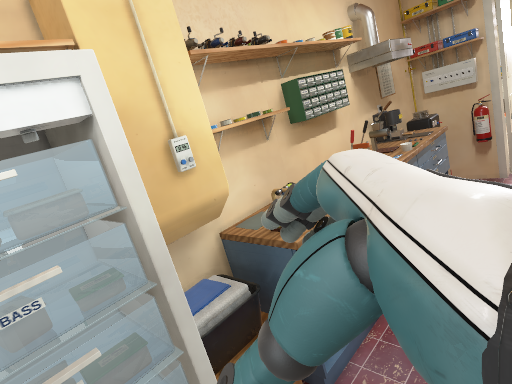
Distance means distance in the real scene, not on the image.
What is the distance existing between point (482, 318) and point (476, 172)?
4716 millimetres

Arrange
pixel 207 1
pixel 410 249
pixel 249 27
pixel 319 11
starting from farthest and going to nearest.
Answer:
pixel 319 11, pixel 249 27, pixel 207 1, pixel 410 249

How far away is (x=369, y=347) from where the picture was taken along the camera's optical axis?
1.888 metres

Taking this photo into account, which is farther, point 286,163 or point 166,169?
point 286,163

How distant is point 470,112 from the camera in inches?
146.82

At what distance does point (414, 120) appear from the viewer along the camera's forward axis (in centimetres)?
349.2

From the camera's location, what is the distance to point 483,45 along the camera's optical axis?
343.4 centimetres

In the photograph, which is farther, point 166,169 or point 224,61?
point 224,61

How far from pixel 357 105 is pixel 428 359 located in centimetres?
320.9

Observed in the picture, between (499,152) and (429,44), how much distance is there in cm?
149.6

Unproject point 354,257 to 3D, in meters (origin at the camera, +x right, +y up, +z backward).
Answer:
(0.027, -0.018, -0.085)

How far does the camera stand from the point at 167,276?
35.18 inches

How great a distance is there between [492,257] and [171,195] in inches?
51.44

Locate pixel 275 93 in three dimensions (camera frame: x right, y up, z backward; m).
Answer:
(0.137, 0.692, -2.212)

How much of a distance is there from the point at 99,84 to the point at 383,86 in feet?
10.679

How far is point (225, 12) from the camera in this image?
1.917 m

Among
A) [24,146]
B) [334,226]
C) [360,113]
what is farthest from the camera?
[360,113]

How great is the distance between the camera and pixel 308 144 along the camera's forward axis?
8.080ft

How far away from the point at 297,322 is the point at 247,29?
7.326 feet

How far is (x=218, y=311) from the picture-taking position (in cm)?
139.4

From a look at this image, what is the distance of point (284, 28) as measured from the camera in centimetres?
229.4

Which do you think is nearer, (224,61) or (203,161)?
(203,161)

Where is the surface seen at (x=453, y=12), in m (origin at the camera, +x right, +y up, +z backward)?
(2.202, 2.001, -3.508)
